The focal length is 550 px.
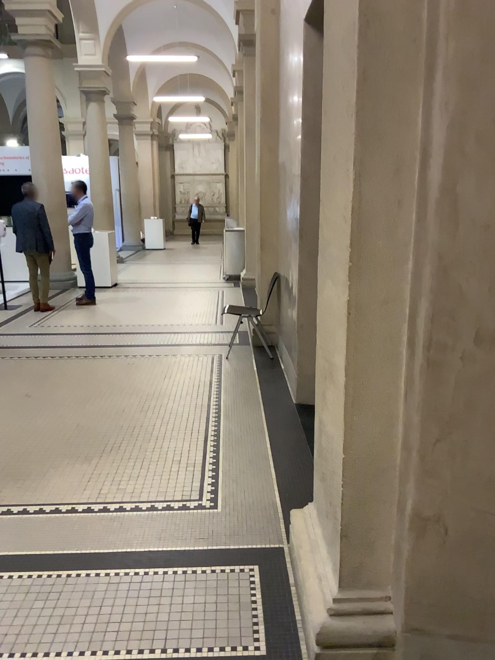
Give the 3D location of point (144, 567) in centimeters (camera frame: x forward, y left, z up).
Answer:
(234, 44, -102)

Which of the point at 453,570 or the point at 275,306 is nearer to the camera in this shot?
the point at 453,570

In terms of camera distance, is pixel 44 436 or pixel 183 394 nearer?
pixel 44 436

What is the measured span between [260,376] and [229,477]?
173 centimetres

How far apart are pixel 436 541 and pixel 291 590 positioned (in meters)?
0.76

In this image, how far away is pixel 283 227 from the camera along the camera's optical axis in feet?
14.8

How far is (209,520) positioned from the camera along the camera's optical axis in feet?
8.71

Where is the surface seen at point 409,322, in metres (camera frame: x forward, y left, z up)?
(1.58, -0.46, 0.02)

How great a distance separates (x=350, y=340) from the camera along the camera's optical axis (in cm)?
160

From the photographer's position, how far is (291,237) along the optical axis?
14.1ft

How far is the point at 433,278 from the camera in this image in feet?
4.77

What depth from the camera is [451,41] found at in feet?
4.36

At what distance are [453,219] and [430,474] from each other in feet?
2.36

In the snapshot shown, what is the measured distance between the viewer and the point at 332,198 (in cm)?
179

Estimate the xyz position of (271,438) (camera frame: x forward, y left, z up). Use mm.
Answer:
(3582, -144, -718)

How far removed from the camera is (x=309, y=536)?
7.05 feet

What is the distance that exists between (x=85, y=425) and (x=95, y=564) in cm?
158

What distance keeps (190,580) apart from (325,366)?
1.09 meters

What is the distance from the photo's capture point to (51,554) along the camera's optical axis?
2424 millimetres

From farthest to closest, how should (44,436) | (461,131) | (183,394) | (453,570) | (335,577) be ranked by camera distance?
(183,394)
(44,436)
(335,577)
(453,570)
(461,131)

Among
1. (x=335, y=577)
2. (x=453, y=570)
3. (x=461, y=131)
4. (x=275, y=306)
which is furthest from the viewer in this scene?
(x=275, y=306)

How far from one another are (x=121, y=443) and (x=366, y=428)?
2230mm

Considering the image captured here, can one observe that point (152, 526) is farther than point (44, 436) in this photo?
No
